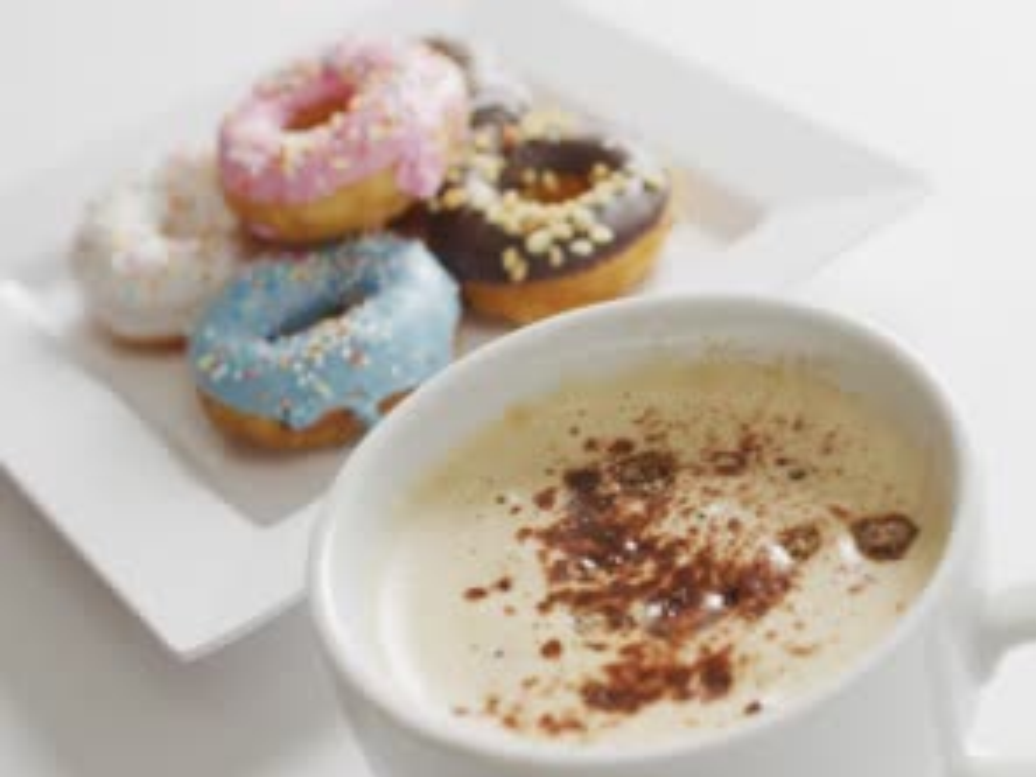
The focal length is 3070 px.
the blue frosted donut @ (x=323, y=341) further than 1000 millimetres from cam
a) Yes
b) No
b)
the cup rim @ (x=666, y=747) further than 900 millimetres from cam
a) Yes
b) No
b)
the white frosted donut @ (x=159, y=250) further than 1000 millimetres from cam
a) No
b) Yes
a)
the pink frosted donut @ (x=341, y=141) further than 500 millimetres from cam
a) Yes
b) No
a)
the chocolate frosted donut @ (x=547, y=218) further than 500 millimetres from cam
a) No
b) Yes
b)
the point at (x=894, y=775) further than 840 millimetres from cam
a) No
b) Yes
a)
